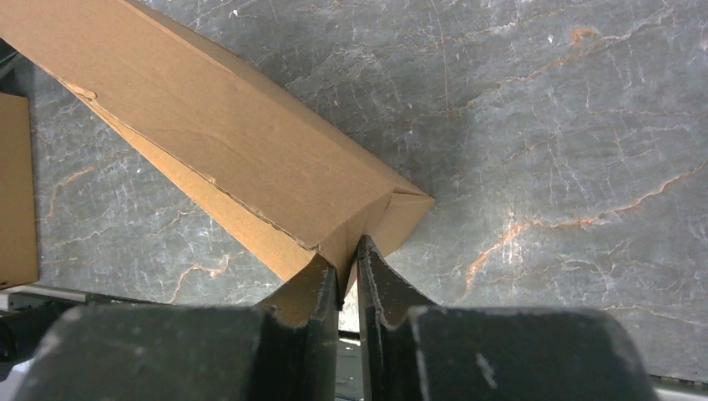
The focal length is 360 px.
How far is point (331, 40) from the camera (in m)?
0.352
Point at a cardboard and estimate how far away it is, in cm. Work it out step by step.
Pixel: (18, 234)
Edges: (19, 97), (19, 284)
Size in pixels = 284 − 97 = 187 px
Physical size ≈ 25.5 cm
Distance = focal length × physical size ÷ size in pixels = 360 × 25.5 ÷ 187 = 49.1 cm
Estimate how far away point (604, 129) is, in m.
0.280
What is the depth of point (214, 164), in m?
0.145
